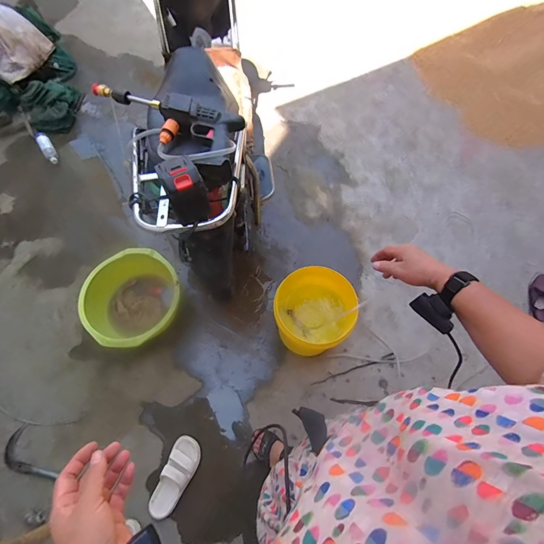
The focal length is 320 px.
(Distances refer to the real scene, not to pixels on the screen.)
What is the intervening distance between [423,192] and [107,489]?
6.186 feet

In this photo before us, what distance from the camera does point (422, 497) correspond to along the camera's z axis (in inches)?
9.09

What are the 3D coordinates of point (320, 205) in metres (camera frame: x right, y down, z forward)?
(0.258, -0.355, 1.704)

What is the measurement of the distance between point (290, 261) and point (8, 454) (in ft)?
4.511

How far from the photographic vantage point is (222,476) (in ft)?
4.190

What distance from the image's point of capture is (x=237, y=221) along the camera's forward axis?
1.225 metres

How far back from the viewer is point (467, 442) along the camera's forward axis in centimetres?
24.1

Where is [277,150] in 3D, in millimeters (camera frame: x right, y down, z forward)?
(32, -715, 1866)

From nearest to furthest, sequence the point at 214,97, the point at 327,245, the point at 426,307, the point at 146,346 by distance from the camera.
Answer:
the point at 426,307 → the point at 214,97 → the point at 146,346 → the point at 327,245

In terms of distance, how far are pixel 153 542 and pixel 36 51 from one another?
270.6cm

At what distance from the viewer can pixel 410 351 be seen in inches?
56.89

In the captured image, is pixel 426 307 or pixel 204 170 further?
pixel 204 170

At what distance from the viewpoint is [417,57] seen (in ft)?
7.629

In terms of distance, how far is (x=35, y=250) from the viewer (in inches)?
61.46

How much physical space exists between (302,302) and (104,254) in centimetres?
102.6

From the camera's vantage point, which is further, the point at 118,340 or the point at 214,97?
the point at 118,340

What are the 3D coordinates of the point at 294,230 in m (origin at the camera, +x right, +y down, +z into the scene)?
(0.115, -0.215, 1.643)

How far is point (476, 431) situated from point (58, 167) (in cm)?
214.0

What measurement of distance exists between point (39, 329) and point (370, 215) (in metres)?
1.669

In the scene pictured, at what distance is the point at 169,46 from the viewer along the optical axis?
1.552 meters

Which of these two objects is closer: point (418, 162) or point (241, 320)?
point (241, 320)

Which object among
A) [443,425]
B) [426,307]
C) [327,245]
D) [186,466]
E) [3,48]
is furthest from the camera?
[3,48]

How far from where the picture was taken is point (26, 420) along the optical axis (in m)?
1.255
